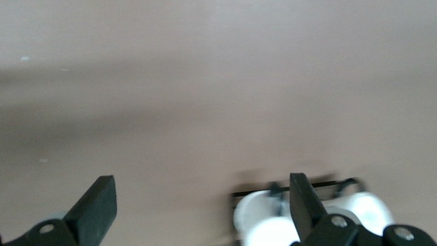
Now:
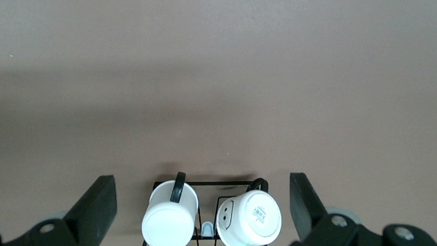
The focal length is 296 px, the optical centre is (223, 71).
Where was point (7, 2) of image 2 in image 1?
[57, 9]
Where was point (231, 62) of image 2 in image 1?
[308, 56]
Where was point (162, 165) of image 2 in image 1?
[238, 174]
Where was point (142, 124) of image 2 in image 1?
[216, 132]
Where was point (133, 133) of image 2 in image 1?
[206, 142]
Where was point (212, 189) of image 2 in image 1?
hidden
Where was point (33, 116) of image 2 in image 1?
[94, 134]
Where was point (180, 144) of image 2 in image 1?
[257, 150]
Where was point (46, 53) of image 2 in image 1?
[105, 62]
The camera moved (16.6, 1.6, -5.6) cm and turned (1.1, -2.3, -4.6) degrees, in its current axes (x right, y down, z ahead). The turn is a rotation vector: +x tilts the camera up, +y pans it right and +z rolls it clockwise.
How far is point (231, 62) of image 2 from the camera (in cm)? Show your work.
In image 1: (308, 56)
Lens distortion: small
Corrected for the turn = (308, 56) rotated by (-1.1, 2.3, 4.6) degrees = (322, 69)
Disparity in x = 322 - 231 = 91 px
Pixels from centre = 322 - 223 = 99 px
Depth = (focal length × move right - pixels from centre × move ahead) / disparity = (296 × 16.6 - 99 × (-5.6)) / 91 = (4913.6 - (-554.4)) / 91 = 5468 / 91 = 60.1 cm
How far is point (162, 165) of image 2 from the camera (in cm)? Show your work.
In image 1: (238, 174)
Lens distortion: small
Corrected for the turn = (238, 174) rotated by (-1.1, 2.3, 4.6) degrees = (241, 182)
Disparity in x = 241 - 162 = 79 px
Pixels from centre = 241 - 223 = 18 px
Depth = (focal length × move right - pixels from centre × move ahead) / disparity = (296 × 16.6 - 18 × (-5.6)) / 79 = (4913.6 - (-100.8)) / 79 = 5014.4 / 79 = 63.5 cm
